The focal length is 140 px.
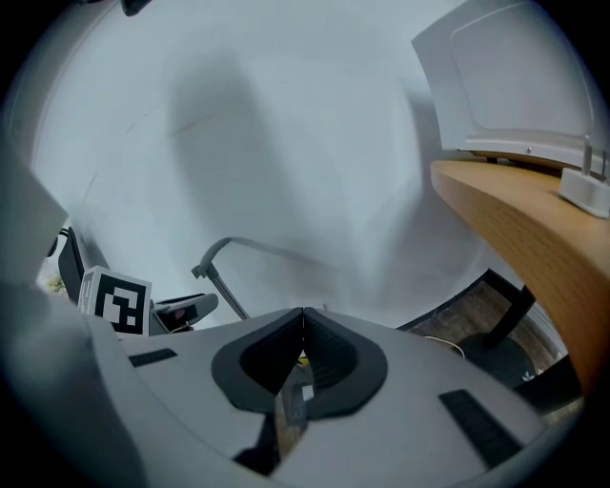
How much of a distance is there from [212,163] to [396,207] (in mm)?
421

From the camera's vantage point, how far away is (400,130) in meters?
0.237

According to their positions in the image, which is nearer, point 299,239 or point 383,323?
point 299,239

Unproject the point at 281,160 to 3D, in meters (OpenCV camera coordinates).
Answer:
(-0.050, -0.157, 0.252)

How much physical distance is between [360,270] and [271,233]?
25.4cm

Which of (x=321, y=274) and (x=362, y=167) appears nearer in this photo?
(x=362, y=167)

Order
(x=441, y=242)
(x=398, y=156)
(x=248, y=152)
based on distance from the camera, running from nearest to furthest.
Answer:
(x=248, y=152), (x=398, y=156), (x=441, y=242)

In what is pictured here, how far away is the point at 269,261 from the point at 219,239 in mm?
128

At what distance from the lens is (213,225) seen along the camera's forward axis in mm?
288

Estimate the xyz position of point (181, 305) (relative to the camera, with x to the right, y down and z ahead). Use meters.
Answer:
(-0.165, 0.082, 0.144)

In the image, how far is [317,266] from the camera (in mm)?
360

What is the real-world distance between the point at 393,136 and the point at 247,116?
30.1cm

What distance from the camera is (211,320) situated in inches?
16.57

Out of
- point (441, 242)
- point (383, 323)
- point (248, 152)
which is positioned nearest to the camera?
point (248, 152)

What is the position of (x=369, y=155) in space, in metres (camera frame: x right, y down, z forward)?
(0.128, -0.181, 0.260)

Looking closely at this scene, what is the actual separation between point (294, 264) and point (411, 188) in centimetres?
34.6

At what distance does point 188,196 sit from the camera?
254mm

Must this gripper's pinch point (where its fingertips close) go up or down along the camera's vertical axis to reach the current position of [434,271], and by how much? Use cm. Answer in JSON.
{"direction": "down", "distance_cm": 5.1}

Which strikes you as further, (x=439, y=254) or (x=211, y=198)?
(x=439, y=254)

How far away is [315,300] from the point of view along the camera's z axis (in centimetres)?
41.0

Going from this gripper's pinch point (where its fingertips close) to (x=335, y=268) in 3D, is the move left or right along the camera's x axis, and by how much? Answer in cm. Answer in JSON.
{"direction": "right", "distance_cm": 7.8}

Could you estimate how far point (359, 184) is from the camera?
0.284m

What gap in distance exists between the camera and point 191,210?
0.266 meters

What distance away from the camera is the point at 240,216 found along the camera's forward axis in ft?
0.945

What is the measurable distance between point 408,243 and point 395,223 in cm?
8.7

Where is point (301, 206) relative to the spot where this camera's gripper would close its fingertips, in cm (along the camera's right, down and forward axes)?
(-0.5, -12.8, 18.7)

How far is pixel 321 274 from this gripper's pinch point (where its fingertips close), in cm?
27.1
